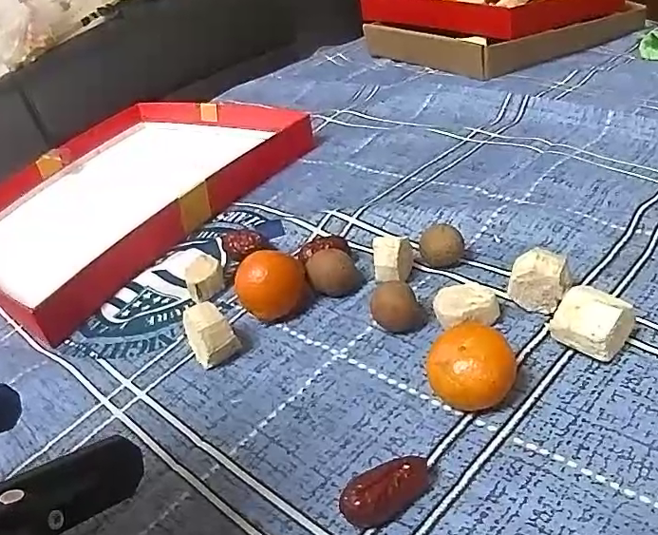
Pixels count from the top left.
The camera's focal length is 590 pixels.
**Question:** What's the camera depth reading for the spot at pixel (393, 315)?
**Answer:** 0.254 meters

**Question:** Is the spot at pixel (630, 314) farther from the camera than the spot at pixel (633, 219)?
**Answer:** no

**Question:** depth from camera for the spot at pixel (147, 153)
**Answer:** 0.551 meters

**Question:** Camera distance of the spot at pixel (304, 488)?
**Answer:** 0.202 meters

**Question:** Camera-wise, the spot at pixel (329, 93) or the spot at pixel (208, 406), which is closer?
**Answer:** the spot at pixel (208, 406)

